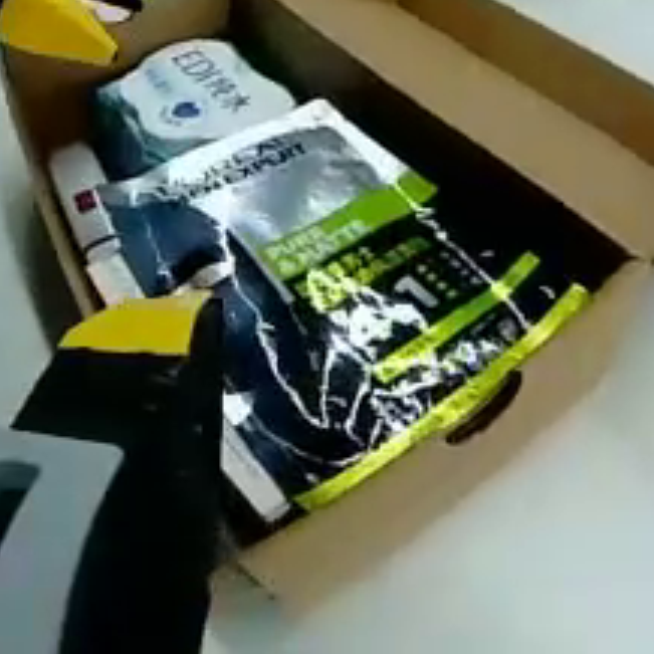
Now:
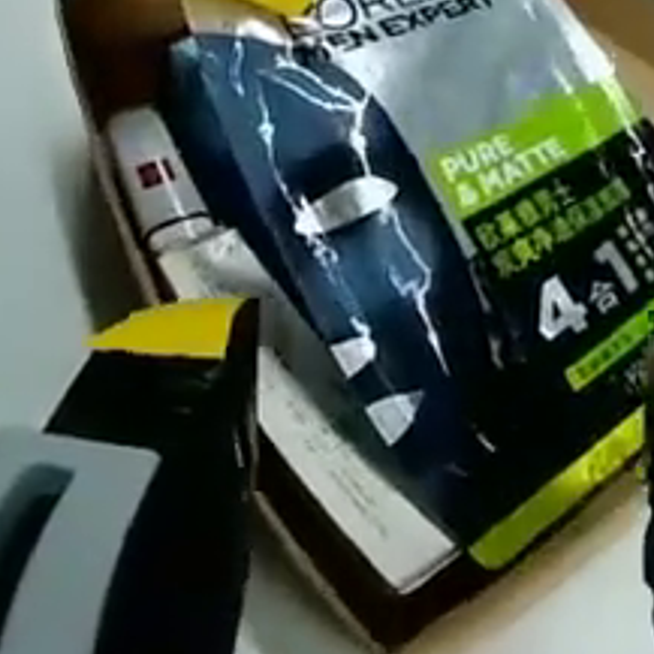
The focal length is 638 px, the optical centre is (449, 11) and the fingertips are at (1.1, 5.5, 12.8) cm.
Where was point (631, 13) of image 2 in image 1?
[512, 40]
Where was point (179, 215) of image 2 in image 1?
[110, 233]
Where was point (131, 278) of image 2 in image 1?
[68, 293]
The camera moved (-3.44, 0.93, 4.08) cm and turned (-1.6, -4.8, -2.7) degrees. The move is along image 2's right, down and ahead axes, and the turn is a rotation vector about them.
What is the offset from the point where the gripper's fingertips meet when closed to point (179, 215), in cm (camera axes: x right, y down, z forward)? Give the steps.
Same point in image 1: (110, 233)
Lens distortion: too large to triangulate
Depth by eye ≈ 22.1 cm
Right of the camera ≈ -10.4 cm
Down from the camera ≈ 7.8 cm
Offset = (right, down, depth) − fingertips = (-10.4, 7.8, 22.1) − (1.1, 5.5, 12.8) = (-11.5, 2.3, 9.3) cm
Would the fingertips close on that exact spot? no
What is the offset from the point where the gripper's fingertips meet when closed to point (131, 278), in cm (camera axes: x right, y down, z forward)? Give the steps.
Same point in image 1: (68, 293)
Lens distortion: too large to triangulate
Depth by eye ≈ 22.3 cm
Right of the camera ≈ -13.1 cm
Down from the camera ≈ 11.0 cm
Offset = (right, down, depth) − fingertips = (-13.1, 11.0, 22.3) − (1.1, 5.5, 12.8) = (-14.2, 5.5, 9.5) cm
Would the fingertips close on that exact spot? no
